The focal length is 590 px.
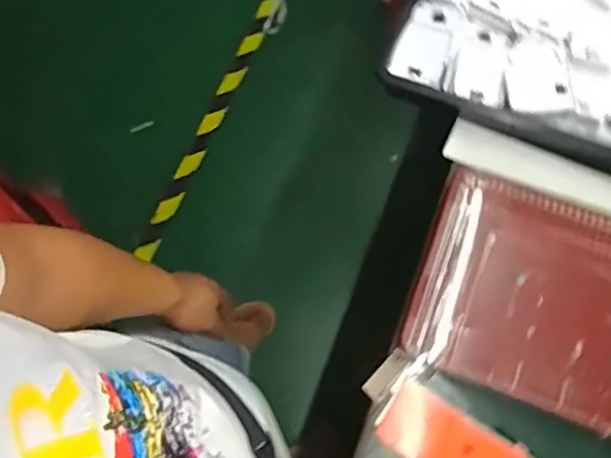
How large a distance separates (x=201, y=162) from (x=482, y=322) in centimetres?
111.3

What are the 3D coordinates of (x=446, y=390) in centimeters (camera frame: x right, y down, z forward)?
(17.3, 19.6, 73.9)

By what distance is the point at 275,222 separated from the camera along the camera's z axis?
1.615 metres

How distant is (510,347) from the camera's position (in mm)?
704

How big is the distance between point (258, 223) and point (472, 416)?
0.985 m

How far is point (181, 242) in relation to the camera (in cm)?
160.5

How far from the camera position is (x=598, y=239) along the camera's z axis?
72.8cm

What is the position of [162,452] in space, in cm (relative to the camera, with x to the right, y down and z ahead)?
(-8.3, 12.8, 36.3)

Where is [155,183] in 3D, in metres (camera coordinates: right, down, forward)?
(-0.414, -0.130, 1.644)

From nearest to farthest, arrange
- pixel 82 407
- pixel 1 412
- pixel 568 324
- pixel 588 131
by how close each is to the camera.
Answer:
pixel 1 412
pixel 82 407
pixel 568 324
pixel 588 131

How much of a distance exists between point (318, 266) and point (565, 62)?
91.5cm

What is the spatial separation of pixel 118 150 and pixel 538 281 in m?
1.260

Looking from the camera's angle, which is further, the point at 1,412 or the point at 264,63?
the point at 264,63

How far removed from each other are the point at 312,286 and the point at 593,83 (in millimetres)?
943

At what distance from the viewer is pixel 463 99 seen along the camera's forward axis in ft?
2.575

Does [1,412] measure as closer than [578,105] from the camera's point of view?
Yes

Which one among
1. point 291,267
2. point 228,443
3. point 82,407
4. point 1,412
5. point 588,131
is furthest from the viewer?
point 291,267

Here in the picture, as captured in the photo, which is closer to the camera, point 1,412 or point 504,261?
point 1,412

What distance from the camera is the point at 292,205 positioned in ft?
5.299

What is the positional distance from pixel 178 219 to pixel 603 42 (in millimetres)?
1149

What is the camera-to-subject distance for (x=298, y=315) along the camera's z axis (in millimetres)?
1578

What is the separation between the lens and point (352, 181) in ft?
5.263

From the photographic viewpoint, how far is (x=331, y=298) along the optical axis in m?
1.588
